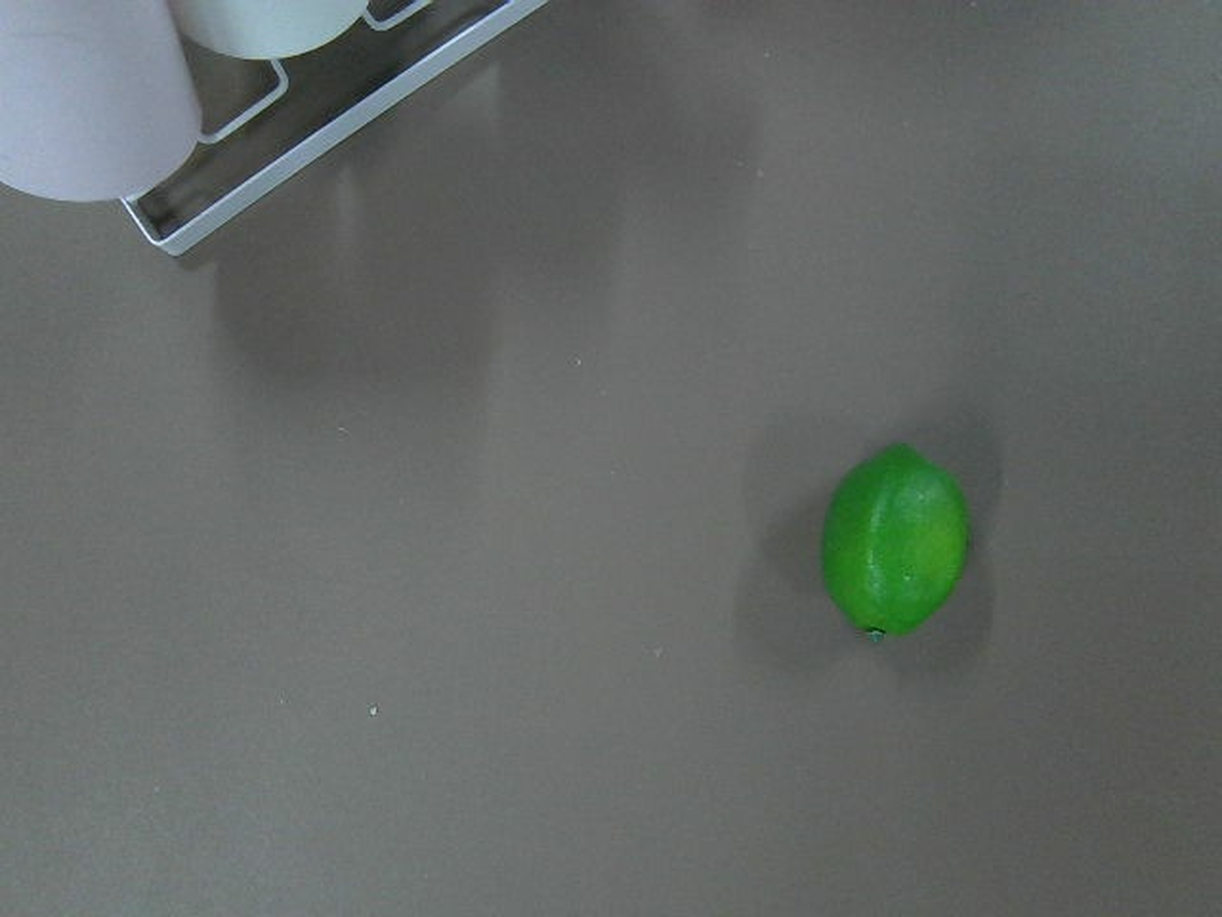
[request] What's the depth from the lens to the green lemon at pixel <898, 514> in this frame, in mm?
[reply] 325 mm
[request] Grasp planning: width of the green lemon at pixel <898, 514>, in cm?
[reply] 6.4 cm
